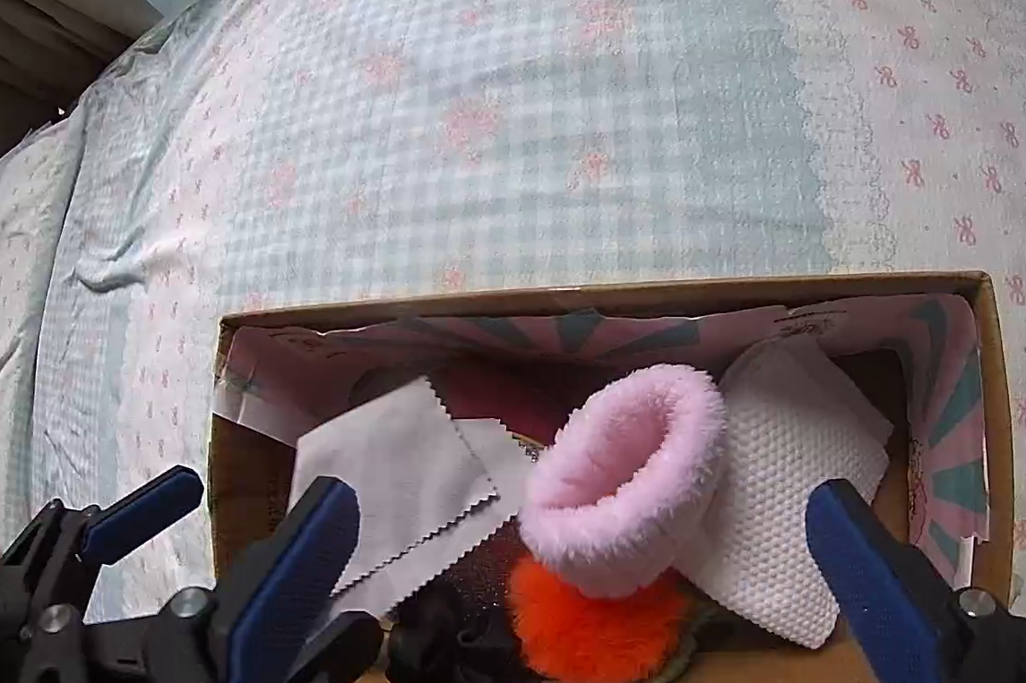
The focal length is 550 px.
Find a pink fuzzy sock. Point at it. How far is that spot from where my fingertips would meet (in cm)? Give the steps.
Where the fingertips would meet: at (581, 479), depth ≈ 12.9 cm
Pink fuzzy sock: at (599, 468), depth ≈ 17.8 cm
Ahead = object depth − fingertip depth = 17.8 − 12.9 = 4.9 cm
Right of the fingertips ≈ 0.6 cm
Down from the fingertips ≈ 1.0 cm
Total distance = √(ahead² + right² + down²) = √(4.9² + 0.6² + 1.0²) = 5.0 cm
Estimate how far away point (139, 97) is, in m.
0.519
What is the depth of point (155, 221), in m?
0.426
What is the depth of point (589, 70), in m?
0.299
